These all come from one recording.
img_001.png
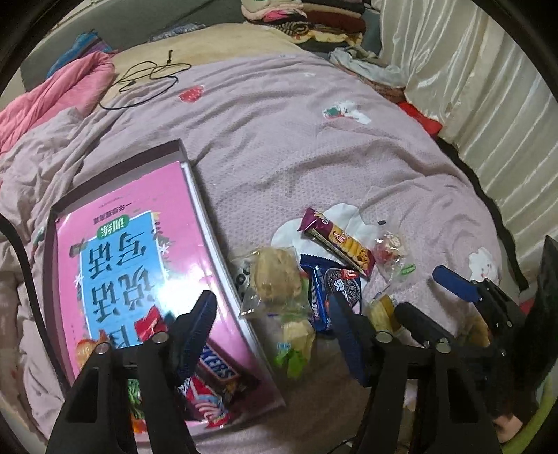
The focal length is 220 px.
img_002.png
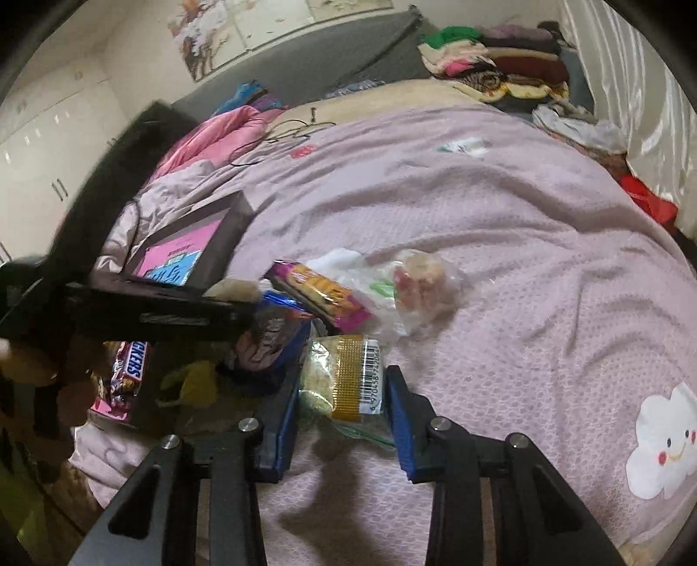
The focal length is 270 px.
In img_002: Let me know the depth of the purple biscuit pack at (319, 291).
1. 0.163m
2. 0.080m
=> 1. 0.163m
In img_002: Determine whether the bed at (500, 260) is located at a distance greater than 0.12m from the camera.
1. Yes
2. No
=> 1. Yes
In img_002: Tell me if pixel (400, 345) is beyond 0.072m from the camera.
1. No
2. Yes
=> 2. Yes
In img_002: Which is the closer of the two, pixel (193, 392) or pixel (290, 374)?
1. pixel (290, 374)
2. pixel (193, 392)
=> 1. pixel (290, 374)
